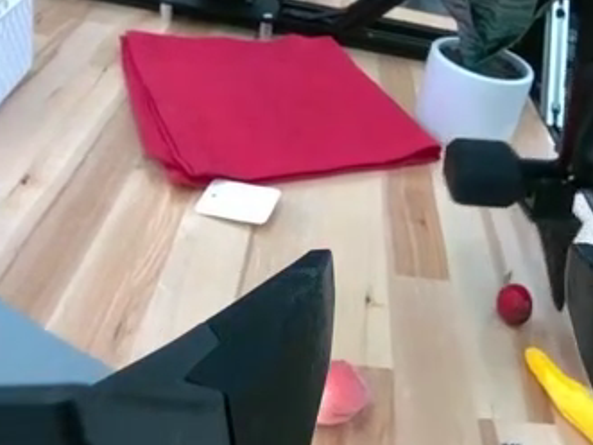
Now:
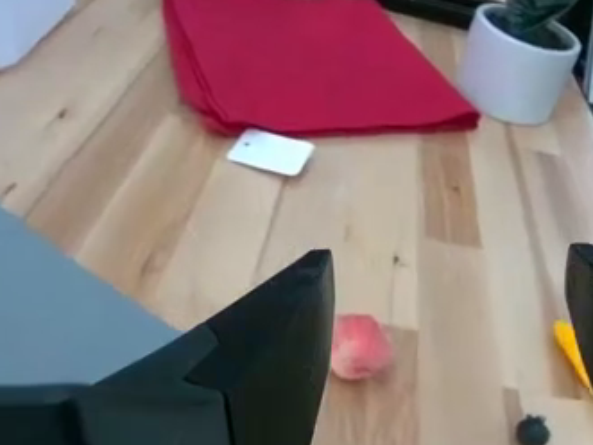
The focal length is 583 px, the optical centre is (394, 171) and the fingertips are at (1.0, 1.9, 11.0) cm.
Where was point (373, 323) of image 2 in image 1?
[348, 367]
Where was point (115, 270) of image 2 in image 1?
[87, 335]
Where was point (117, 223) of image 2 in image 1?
[87, 287]
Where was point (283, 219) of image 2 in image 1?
[254, 269]
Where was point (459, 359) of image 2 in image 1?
[434, 394]
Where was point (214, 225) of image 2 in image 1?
[185, 280]
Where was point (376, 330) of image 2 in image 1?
[351, 373]
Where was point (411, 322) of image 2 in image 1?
[385, 361]
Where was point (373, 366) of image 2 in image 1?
[350, 411]
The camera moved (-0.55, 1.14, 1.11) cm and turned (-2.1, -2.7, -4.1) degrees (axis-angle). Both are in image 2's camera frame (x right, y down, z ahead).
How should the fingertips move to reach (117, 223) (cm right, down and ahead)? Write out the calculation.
Match in image 1: (87, 287)
Lens distortion: small
With the camera's turn undone = (87, 287) rotated by (2.1, 2.7, 4.1) degrees = (116, 242)
Shift in y = 242 - 223 = 19 px
Pixels from centre = 242 - 171 = 71 px
Depth = (focal length * move down - pixels from centre * move ahead) / shift = (583 * 1.14 - 71 * 1.11) / 19 = (664.62 - 78.81) / 19 = 585.81 / 19 = 30.8 cm
Right of the camera ~ -14.8 cm
Down from the camera ~ 2.8 cm
From the fingertips = (right, down, depth) - fingertips = (-14.8, 2.8, 30.8) - (1.0, 1.9, 11.0) = (-15.8, 0.9, 19.8) cm
If I closed now, would that point be between the fingertips? no
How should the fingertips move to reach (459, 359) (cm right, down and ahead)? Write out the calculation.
Match in image 1: (434, 394)
Lens distortion: small
With the camera's turn undone = (434, 394) rotated by (2.1, 2.7, 4.1) degrees = (446, 374)
Shift in y = 374 - 359 = 15 px
Pixels from centre = 374 - 171 = 203 px
Depth = (focal length * move down - pixels from centre * move ahead) / shift = (583 * 1.14 - 203 * 1.11) / 15 = (664.62 - 225.33) / 15 = 439.29 / 15 = 29.3 cm
Right of the camera = (x - centre x) * depth / focal length = (459 - 394) * 29.3 / 583 = 3.3 cm
Down from the camera = (y - centre y) * depth / focal length = (359 - 171) * 29.3 / 583 = 9.4 cm
From the fingertips = (right, down, depth) - fingertips = (3.3, 9.4, 29.3) - (1.0, 1.9, 11.0) = (2.3, 7.5, 18.3) cm
If I closed now, would that point be between the fingertips? no
